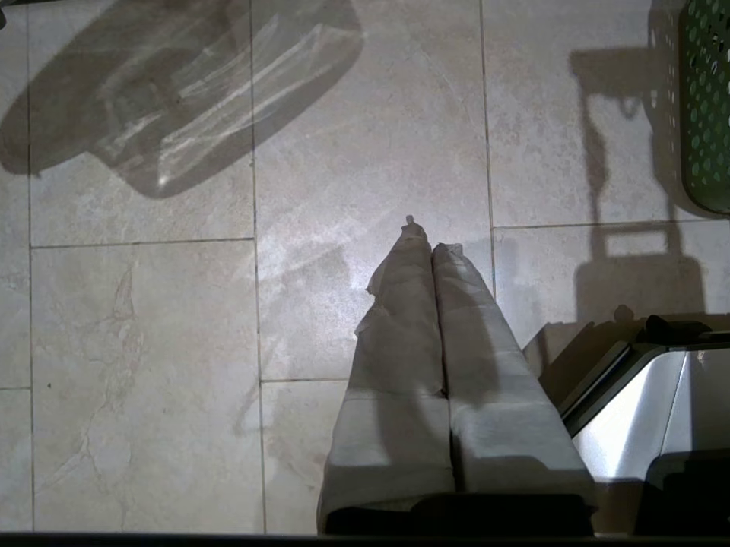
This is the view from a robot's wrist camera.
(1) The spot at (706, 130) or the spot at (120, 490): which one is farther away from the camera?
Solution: spot at (120, 490)
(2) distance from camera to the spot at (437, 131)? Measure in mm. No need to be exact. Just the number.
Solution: 713
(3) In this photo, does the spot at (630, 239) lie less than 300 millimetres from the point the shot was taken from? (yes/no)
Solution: no
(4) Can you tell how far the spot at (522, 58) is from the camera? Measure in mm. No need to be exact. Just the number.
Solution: 709
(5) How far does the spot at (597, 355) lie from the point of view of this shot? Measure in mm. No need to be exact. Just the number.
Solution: 684
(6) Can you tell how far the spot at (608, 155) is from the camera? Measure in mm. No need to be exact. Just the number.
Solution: 695
